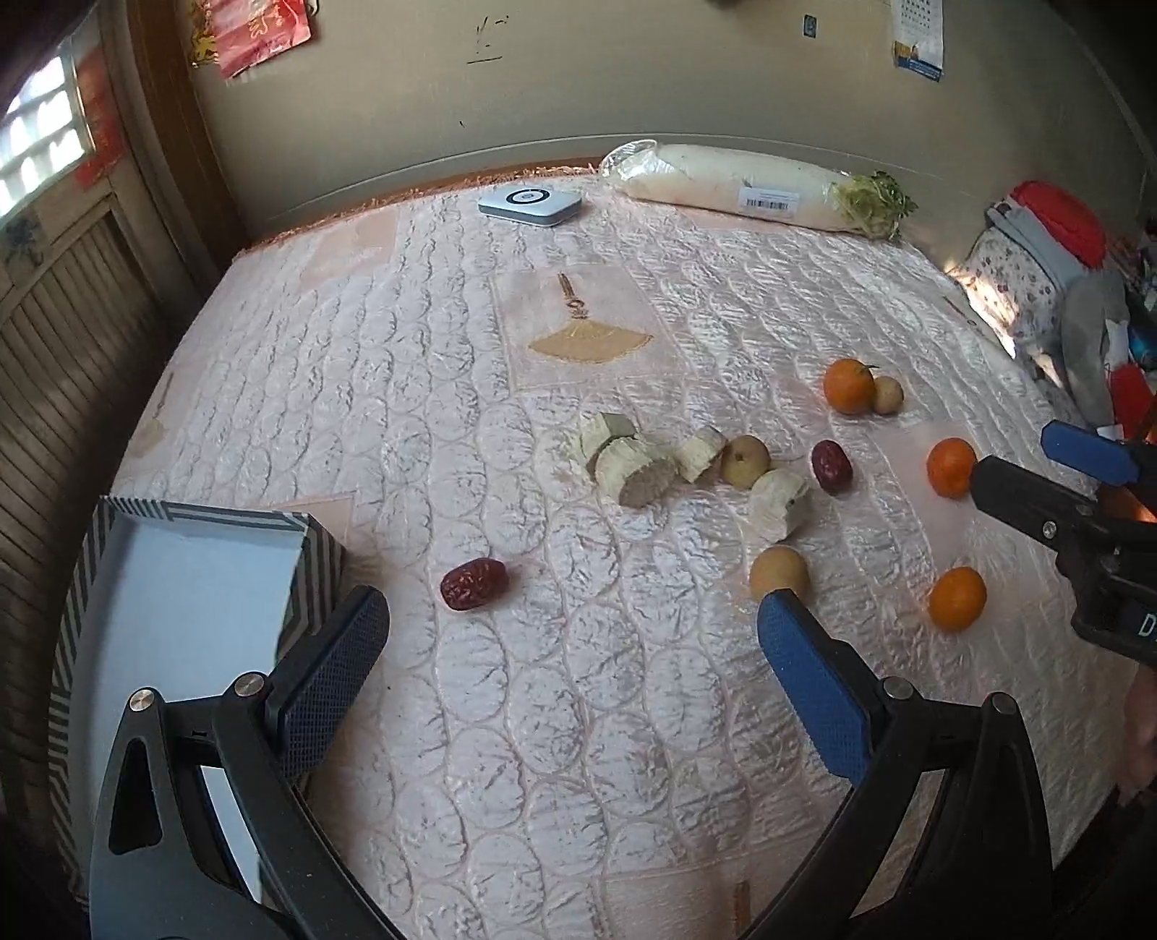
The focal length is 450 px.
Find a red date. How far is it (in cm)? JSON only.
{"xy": [476, 582], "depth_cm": 17.3}
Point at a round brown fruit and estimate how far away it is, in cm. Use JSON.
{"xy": [781, 566], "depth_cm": 16.3}
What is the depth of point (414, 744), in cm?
14.8
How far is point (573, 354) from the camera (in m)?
0.264
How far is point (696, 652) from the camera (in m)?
0.166
